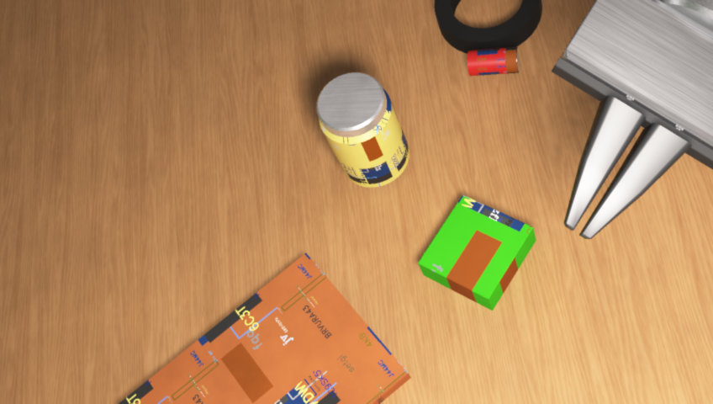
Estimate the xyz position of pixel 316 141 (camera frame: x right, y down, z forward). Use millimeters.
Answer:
(-42, -63, 1043)

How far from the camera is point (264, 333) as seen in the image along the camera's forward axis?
93.8cm

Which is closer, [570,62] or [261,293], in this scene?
[570,62]

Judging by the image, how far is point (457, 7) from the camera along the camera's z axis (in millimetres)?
1080

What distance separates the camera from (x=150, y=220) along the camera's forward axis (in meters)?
1.05

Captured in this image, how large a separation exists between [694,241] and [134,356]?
53.6 centimetres

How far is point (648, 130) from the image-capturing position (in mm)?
600

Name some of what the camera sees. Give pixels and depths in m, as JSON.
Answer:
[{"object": "battery", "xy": [493, 61], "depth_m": 1.006}]

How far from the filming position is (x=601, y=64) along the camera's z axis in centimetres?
59.9

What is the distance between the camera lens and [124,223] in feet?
3.46

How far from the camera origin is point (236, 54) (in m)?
1.13

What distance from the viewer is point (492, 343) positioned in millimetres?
891

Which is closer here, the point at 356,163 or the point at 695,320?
the point at 695,320

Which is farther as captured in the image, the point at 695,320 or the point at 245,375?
the point at 245,375

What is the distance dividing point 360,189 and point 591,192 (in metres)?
0.42

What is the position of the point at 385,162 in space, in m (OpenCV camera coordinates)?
(0.028, -0.038, 0.961)

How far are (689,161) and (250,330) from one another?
438mm

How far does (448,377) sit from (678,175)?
283 mm
